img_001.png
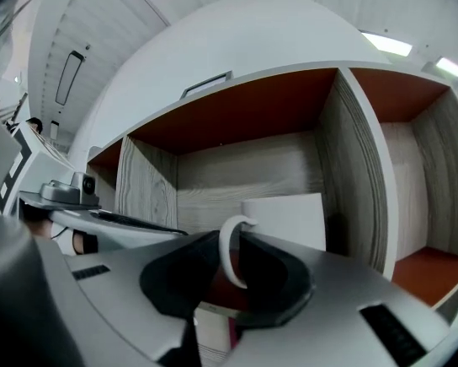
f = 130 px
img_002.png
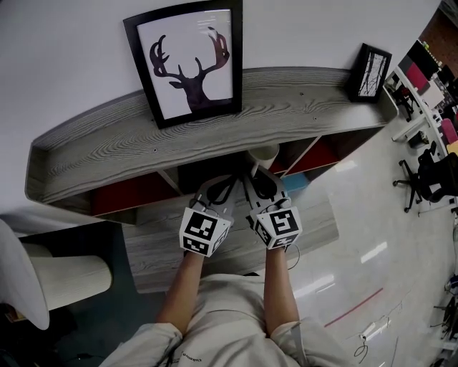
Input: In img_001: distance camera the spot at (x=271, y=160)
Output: ~21.4 centimeters
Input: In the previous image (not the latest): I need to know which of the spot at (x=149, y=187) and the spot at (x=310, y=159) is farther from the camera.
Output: the spot at (x=149, y=187)
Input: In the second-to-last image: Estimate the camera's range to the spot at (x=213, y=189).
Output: ~25.0 centimeters
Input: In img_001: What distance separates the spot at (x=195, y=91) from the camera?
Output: ~28.7 centimeters
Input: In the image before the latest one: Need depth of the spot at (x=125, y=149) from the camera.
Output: ~17.3 centimeters
